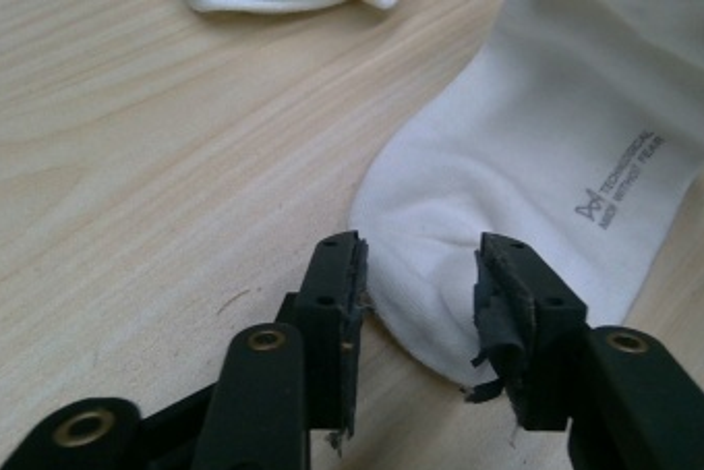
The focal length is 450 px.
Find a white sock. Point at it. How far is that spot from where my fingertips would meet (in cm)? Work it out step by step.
Where the fingertips would meet: at (421, 278), depth ≈ 11.4 cm
White sock: at (549, 156), depth ≈ 13.2 cm
Forward = object depth - fingertip depth = 13.2 - 11.4 = 1.8 cm
Right of the fingertips ≈ 3.9 cm
Down from the fingertips ≈ -3.5 cm
Straight-line distance = √(forward² + right² + down²) = √(1.8² + 3.9² + (-3.5)²) = 5.5 cm
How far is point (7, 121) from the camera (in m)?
0.129
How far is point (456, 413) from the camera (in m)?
0.104
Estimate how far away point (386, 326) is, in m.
0.102
